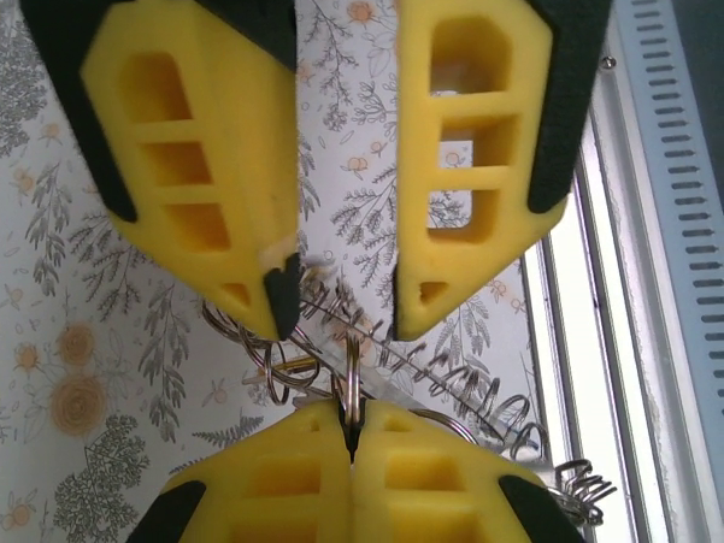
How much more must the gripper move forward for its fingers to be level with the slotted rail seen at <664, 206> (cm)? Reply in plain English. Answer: To be level with the slotted rail seen at <664, 206>, the gripper must still advance 22.0 cm.
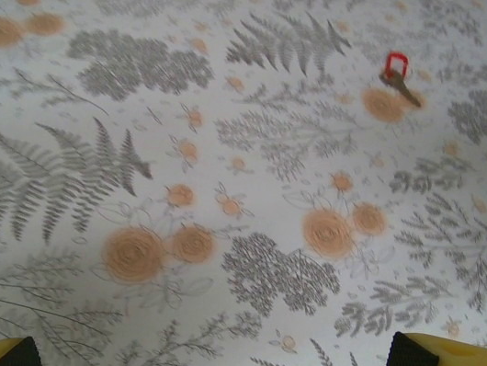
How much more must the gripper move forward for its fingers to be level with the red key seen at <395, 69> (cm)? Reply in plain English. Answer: To be level with the red key seen at <395, 69>, the gripper must still advance 35.5 cm.
